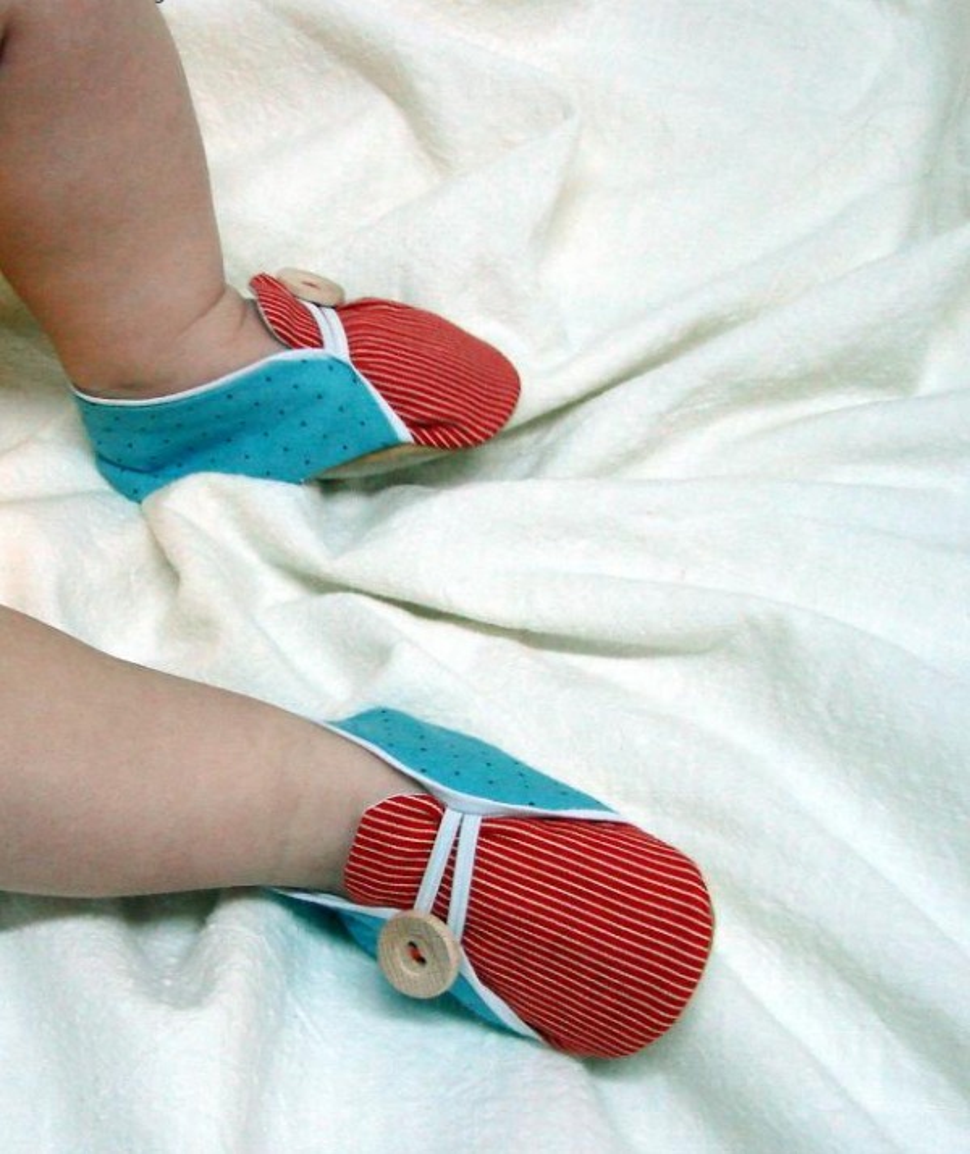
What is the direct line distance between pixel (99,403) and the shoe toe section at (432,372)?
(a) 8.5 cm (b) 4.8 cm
a

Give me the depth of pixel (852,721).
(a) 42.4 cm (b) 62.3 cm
a

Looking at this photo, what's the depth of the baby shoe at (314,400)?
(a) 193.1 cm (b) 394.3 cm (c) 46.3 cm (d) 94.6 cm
c

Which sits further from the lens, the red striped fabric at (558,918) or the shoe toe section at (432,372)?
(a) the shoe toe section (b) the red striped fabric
a

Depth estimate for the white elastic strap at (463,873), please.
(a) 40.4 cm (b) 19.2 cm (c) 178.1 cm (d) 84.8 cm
a

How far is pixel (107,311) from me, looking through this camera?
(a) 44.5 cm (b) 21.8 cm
a

